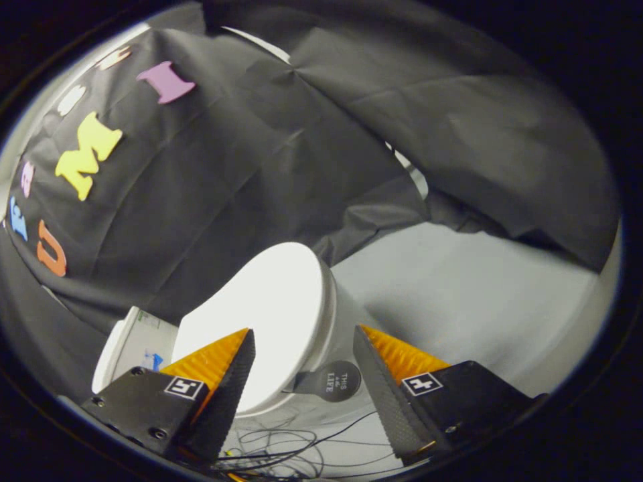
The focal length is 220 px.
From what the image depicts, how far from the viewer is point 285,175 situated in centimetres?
85.8

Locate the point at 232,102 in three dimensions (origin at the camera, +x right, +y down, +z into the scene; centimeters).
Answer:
(-33.1, -62.6, 61.7)

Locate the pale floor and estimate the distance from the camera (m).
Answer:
(473,301), 0.437 m

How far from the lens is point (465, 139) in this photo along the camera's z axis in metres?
0.338

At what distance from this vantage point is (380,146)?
2.443 feet

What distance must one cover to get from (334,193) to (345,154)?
0.692ft

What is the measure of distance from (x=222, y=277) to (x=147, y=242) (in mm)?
430

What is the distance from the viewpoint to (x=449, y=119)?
32.6cm

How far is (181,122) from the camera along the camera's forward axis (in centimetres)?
58.6

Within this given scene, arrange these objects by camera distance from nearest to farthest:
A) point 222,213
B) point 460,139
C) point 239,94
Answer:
point 460,139 < point 239,94 < point 222,213

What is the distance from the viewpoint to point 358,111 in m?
0.532

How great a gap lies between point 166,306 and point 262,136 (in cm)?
112.4

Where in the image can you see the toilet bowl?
[347,314]

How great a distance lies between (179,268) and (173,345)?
572 mm

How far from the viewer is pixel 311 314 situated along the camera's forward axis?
0.224 meters

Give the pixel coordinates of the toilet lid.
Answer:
[262, 314]

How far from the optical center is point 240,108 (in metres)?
0.642

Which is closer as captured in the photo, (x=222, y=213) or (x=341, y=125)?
(x=341, y=125)

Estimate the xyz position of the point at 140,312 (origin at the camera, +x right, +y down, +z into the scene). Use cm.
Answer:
(-49.8, 23.1, 40.7)

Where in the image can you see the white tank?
(128, 348)

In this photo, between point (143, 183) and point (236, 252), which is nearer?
point (143, 183)
